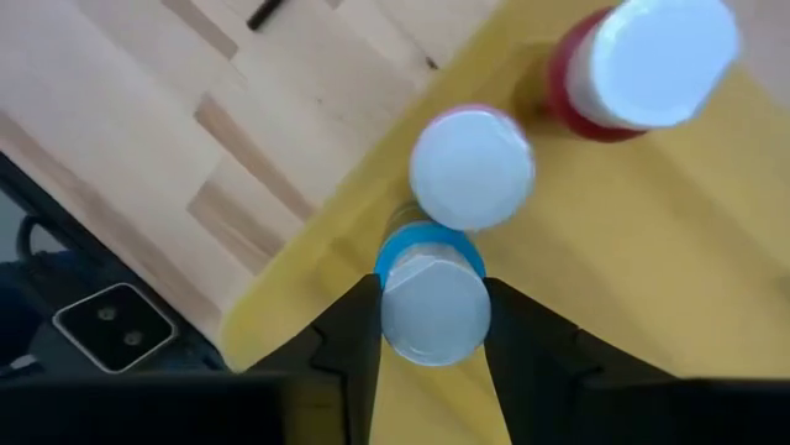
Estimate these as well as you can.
> For a two-finger grasp, how wide is the pink bottle at (470, 167) (metres)? Leave out the unit.
0.026
> depth from camera for the yellow tray at (691, 284)
[metres] Leave out the unit.
0.181
> The pink bottle at (470, 167) is how far from the camera (metres)? Leave out the unit.
0.087
> Measure the straight-line distance from the yellow tray at (691, 284) to the blue bottle at (431, 297). [metres] Leave out the unit.
0.156
> Distance from the red bottle at (642, 68) to the pink bottle at (470, 167) (metres)? Leave out the unit.
0.038
